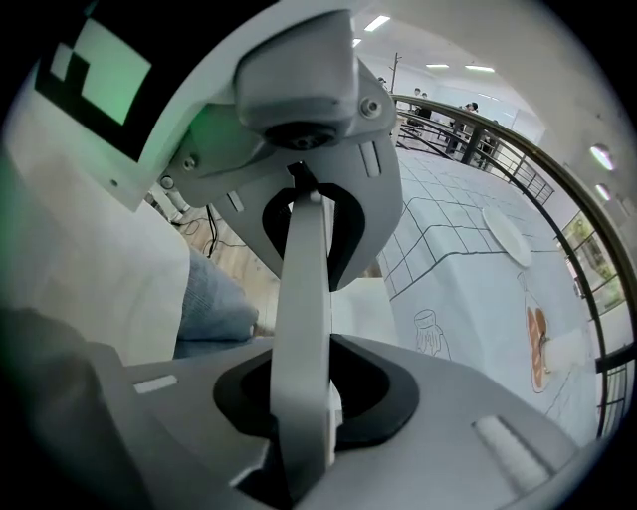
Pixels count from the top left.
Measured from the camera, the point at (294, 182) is 79 millimeters away.
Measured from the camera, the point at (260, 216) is 93 millimeters away.
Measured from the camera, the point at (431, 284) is 190 millimeters away.
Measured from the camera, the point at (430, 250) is 191 millimeters away.
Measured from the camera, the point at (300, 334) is 46 millimeters away.
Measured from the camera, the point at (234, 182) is 75 millimeters away.
